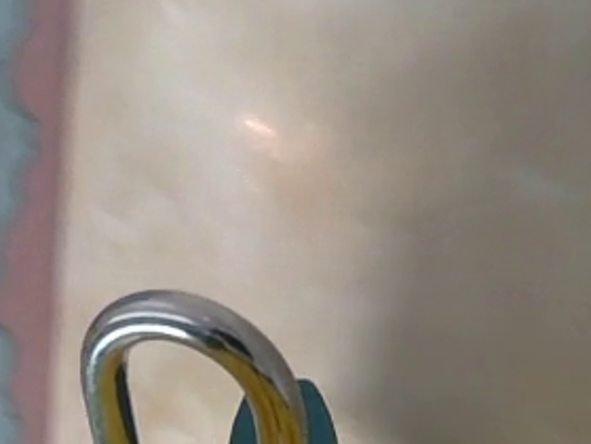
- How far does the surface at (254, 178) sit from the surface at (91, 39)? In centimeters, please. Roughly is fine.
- around 4 centimetres
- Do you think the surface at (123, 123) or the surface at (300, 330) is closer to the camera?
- the surface at (300, 330)
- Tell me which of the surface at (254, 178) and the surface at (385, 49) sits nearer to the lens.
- the surface at (385, 49)
